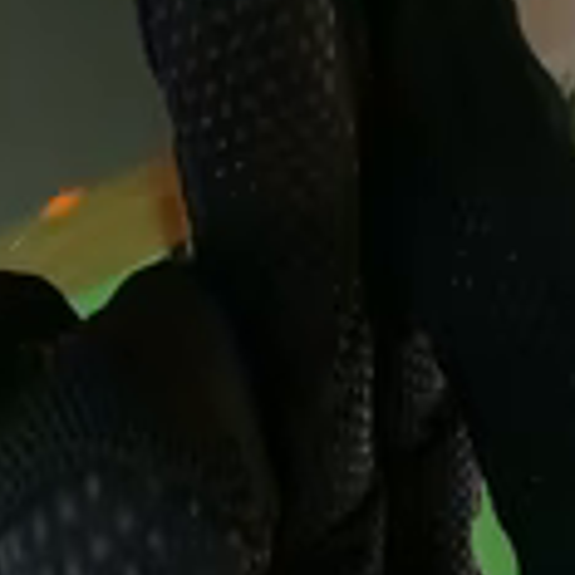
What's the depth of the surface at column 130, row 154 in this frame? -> Around 30.1 centimetres
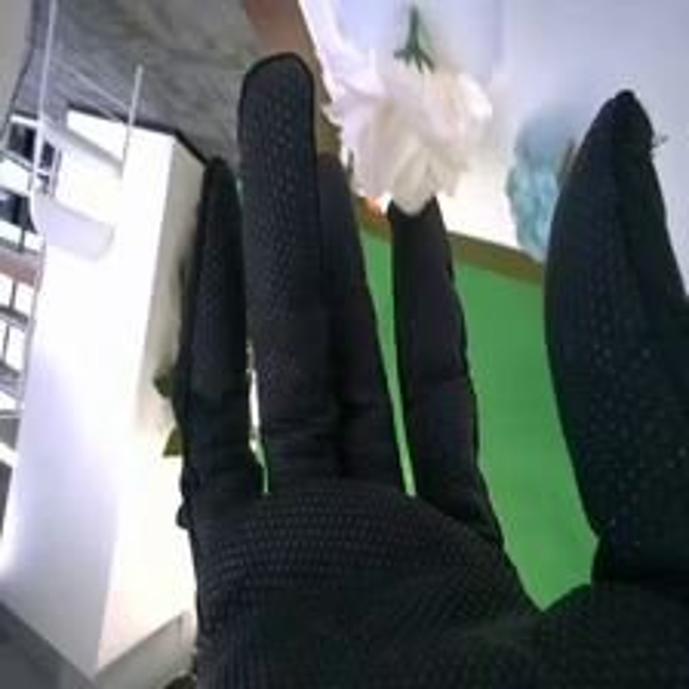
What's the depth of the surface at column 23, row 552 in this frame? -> Around 262.4 centimetres
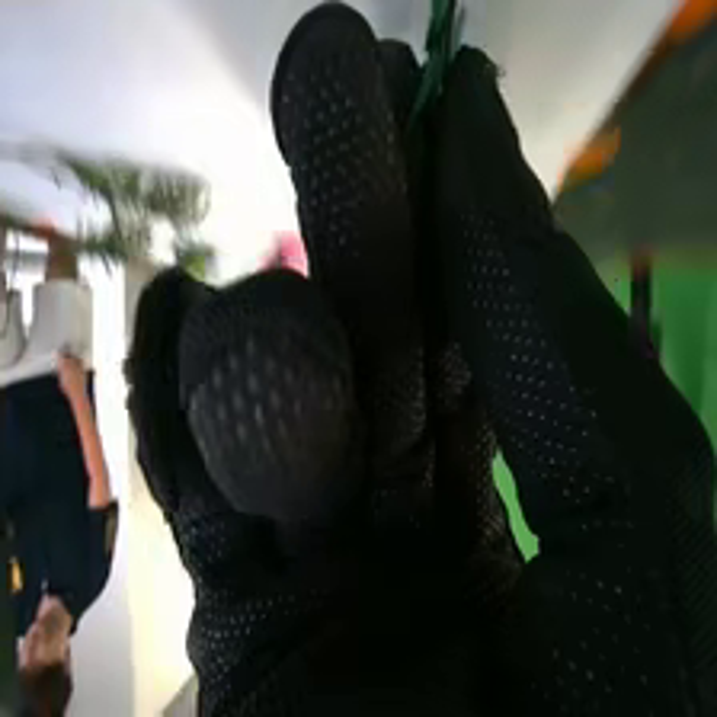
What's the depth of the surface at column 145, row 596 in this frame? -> Around 284.3 centimetres
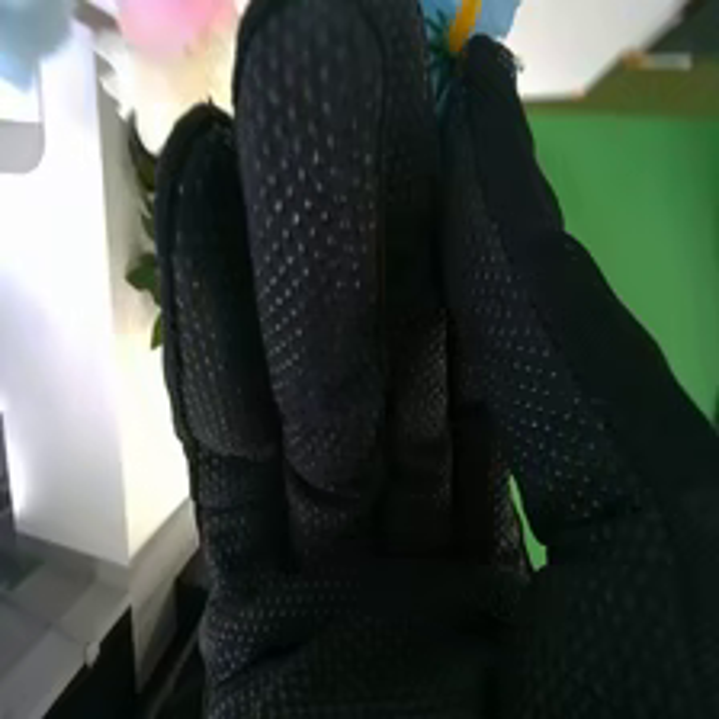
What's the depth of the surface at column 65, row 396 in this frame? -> Around 269.5 centimetres
